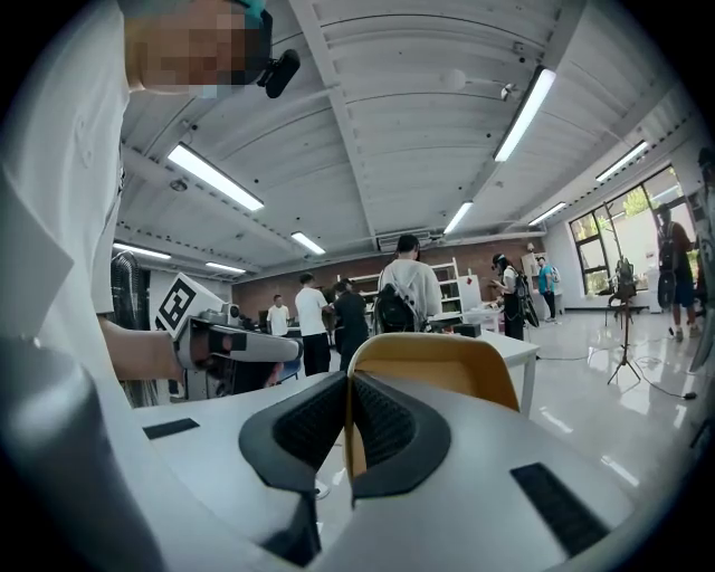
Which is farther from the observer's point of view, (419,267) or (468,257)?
(468,257)

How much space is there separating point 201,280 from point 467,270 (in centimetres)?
804.1

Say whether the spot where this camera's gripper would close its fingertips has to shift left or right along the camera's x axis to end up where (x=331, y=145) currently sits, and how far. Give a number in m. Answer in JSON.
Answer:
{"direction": "left", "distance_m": 0.268}

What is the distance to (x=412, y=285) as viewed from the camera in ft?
3.454

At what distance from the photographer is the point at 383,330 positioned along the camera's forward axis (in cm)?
115.1

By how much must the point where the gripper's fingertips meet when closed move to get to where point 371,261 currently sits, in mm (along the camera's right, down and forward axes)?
(444, -685, 4488)

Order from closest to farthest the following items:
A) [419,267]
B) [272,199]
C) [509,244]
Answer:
[419,267]
[272,199]
[509,244]

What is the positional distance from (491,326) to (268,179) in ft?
12.731

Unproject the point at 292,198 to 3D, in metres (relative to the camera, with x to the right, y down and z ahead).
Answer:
(-0.993, -1.359, 2.381)

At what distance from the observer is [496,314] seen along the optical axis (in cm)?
203.7

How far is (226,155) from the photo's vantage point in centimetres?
135.4

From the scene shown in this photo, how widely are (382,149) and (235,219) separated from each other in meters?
2.521

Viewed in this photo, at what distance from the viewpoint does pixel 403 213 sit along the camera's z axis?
10.693ft

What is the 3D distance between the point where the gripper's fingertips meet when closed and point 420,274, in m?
1.055

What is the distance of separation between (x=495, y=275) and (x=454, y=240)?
5.151 ft

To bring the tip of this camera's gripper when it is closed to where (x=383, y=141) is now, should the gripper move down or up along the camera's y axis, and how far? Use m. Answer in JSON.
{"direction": "up", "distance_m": 1.720}

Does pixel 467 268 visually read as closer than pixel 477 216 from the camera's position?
No

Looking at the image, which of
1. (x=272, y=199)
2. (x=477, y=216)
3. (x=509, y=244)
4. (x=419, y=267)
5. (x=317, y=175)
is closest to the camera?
(x=419, y=267)

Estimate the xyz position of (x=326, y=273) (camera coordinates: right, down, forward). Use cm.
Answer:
(-82.5, -33.7, 476.9)

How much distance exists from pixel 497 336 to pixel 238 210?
12.300 ft

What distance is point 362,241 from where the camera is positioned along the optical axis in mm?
4263

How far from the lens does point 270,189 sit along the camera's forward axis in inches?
82.69

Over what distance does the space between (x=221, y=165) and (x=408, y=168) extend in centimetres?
244.0

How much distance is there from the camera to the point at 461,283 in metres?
3.732

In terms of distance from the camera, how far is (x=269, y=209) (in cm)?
255.3

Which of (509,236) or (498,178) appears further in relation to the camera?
(509,236)

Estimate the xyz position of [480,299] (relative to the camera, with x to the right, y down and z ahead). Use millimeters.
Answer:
(3097, 373, 3598)
